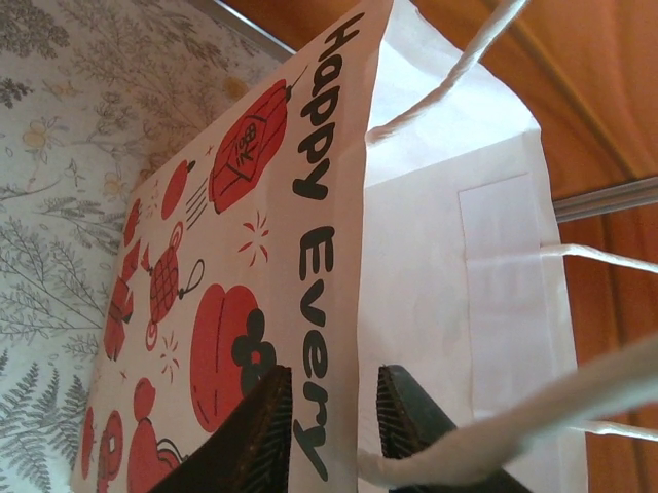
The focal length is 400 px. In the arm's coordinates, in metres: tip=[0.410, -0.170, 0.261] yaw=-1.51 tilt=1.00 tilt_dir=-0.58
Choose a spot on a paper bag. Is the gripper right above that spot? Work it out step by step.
Paper bag: pixel (248, 276)
Where the gripper would land: (322, 382)
Error right in the picture ≈ 0.003 m
Error up in the picture ≈ 0.034 m
Picture right, in the arm's axes = (cos(yaw), sin(yaw)) = (cos(-1.51), sin(-1.51)) = (0.061, -0.998)
Picture up, in the arm's axes = (-sin(yaw), cos(yaw)) = (0.998, 0.061)
Move = error right * picture right + error up * picture up = 0.003 * (0.061, -0.998) + 0.034 * (0.998, 0.061) = (0.034, -0.001) m
Target = tip + move = (0.410, -0.170) + (0.034, -0.001) = (0.444, -0.171) m
Distance to move = sqrt(0.034^2 + (-0.001)^2) = 0.034 m
Lined up (within 0.02 m)? 0.034 >= 0.02, so no
